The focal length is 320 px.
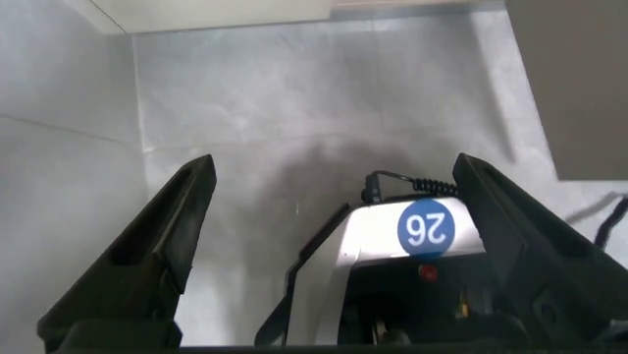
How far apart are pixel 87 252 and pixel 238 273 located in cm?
32.3

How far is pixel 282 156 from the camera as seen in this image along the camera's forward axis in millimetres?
747

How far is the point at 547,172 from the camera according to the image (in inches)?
31.39

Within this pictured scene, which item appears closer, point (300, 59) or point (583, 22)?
point (583, 22)

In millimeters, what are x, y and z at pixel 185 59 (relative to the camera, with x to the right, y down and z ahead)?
(-286, -277, 724)

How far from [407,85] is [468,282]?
18.47 inches

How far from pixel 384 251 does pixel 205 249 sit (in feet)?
1.410

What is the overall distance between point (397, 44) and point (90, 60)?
0.641 meters

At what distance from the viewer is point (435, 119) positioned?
2.546 ft

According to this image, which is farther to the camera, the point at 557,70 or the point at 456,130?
the point at 456,130

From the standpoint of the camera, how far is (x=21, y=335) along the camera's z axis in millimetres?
376

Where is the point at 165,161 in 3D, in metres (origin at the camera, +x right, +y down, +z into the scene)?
(-0.334, -0.045, 0.729)

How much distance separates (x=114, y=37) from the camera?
2.057 feet

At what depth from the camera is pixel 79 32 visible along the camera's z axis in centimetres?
51.9

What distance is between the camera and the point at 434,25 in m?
0.774

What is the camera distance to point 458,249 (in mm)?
523

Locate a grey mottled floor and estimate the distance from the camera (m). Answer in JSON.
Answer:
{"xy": [324, 88], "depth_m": 0.754}

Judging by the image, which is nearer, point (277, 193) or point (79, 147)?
point (79, 147)
